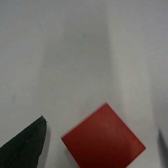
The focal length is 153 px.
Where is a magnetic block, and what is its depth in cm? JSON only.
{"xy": [103, 144], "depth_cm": 8.5}
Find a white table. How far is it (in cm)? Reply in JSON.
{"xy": [47, 51], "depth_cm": 14.2}
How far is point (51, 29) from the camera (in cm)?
15.1
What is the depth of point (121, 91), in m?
0.128
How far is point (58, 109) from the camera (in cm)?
12.1
